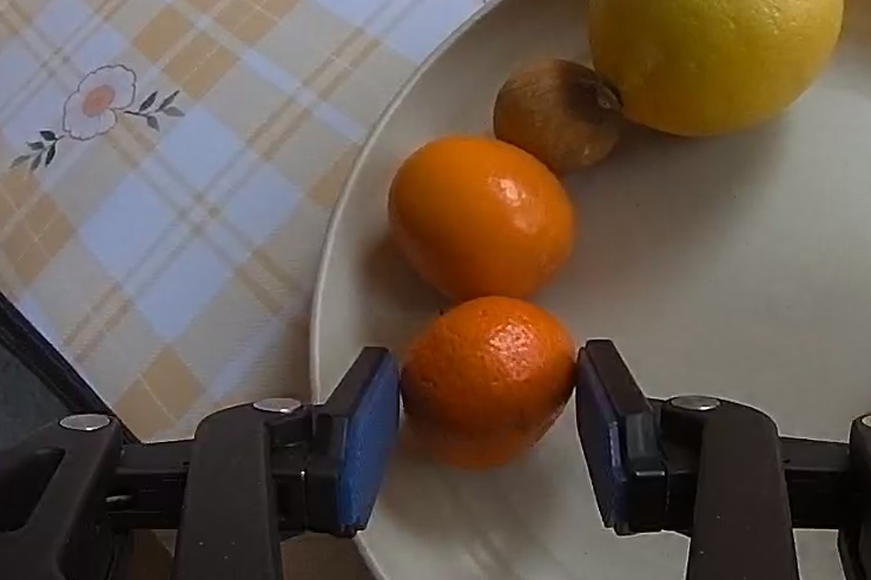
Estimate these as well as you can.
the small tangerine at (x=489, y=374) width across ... 29 mm
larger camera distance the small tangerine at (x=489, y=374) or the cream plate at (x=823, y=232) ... The cream plate
